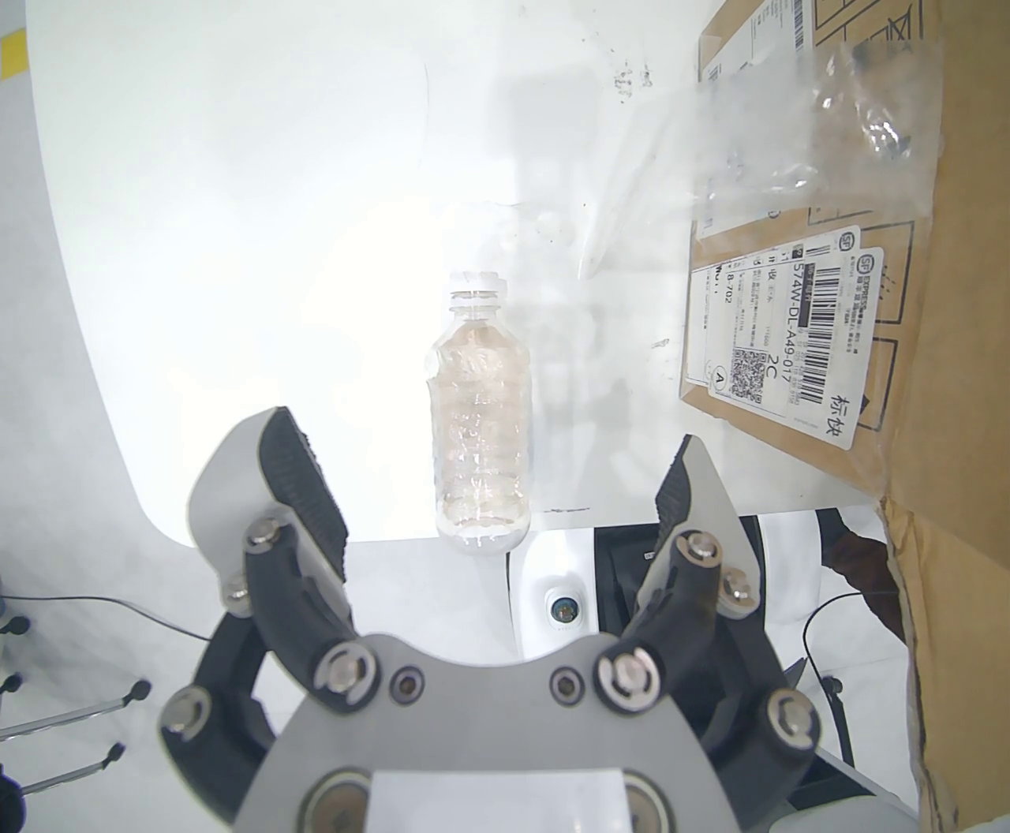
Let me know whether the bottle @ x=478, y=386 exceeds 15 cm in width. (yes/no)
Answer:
No
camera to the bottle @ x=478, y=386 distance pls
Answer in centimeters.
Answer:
24.3 cm
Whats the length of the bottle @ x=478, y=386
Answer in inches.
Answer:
7.0 in
